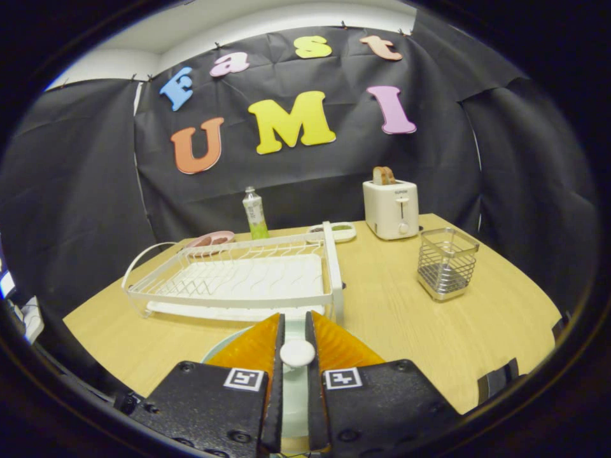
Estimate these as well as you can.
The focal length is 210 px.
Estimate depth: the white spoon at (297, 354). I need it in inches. 3.2 inches
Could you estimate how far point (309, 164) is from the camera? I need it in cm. 83.6 centimeters
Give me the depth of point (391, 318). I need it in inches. 10.3 inches
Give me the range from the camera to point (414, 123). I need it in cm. 70.9 centimeters
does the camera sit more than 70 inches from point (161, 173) no
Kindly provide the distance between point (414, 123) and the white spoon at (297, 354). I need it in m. 1.012 meters
